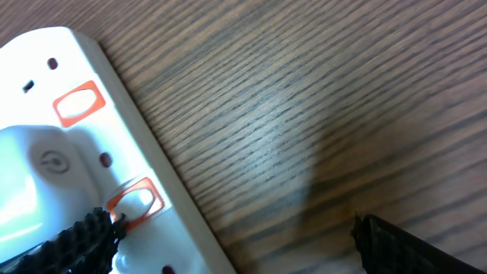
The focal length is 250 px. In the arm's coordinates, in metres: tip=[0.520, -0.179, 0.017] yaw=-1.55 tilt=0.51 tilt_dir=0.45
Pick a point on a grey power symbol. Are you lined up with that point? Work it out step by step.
Grey power symbol: pixel (55, 162)
Going straight down, the gripper lands at: (251, 211)
Gap right in the picture: about -0.062 m
Gap up in the picture: about 0.024 m
Picture right, in the arm's axes = (cos(yaw), sin(yaw)) = (cos(-1.55), sin(-1.55)) = (0.021, -1.000)
Picture up, in the arm's axes = (-sin(yaw), cos(yaw)) = (1.000, 0.021)
Move = gap right * picture right + gap up * picture up = -0.062 * (0.021, -1.000) + 0.024 * (1.000, 0.021) = (0.023, 0.063) m
New position = tip + move = (0.520, -0.179) + (0.023, 0.063) = (0.543, -0.116) m
Distance to move = sqrt(0.023^2 + 0.063^2) = 0.067 m
Lined up (within 0.02 m)? 0.067 >= 0.02, so no
